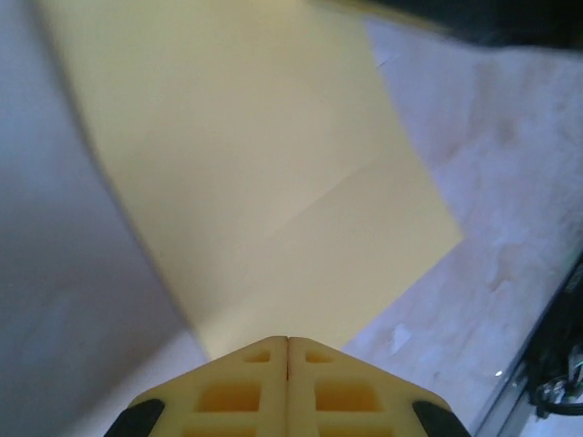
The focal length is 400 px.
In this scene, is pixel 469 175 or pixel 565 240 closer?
pixel 469 175

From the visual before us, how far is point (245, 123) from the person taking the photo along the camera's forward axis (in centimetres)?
10.9

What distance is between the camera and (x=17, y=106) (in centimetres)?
7.5

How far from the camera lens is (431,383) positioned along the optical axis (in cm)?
19.9

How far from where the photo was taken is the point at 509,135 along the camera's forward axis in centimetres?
22.6

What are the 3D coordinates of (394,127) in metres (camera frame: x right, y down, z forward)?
(0.039, -0.035, 0.154)

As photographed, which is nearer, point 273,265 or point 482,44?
point 482,44

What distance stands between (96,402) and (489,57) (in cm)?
21.7

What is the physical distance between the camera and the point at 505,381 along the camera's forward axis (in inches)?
10.57

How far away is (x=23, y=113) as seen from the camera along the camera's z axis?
0.08 metres

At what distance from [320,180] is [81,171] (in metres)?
0.07

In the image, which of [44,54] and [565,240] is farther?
[565,240]

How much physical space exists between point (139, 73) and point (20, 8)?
0.02 m

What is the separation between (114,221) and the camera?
89 millimetres

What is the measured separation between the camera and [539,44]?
0.266ft

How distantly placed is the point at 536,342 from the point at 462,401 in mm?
107

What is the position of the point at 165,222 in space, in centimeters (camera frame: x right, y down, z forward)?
(-3.1, 0.1, 9.8)

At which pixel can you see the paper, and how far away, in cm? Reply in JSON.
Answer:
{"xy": [260, 157], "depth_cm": 11.4}
